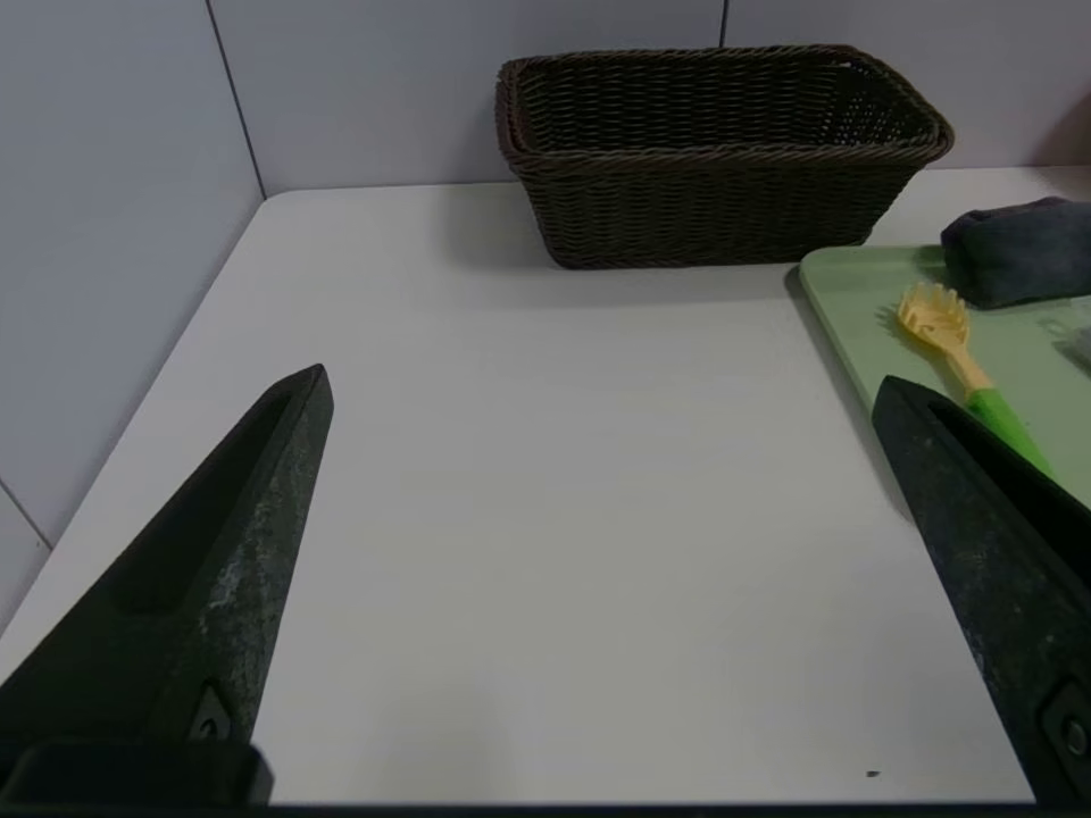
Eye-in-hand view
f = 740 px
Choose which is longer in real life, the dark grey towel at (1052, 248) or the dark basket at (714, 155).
The dark basket.

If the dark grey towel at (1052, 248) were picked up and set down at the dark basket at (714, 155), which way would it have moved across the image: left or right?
Left.

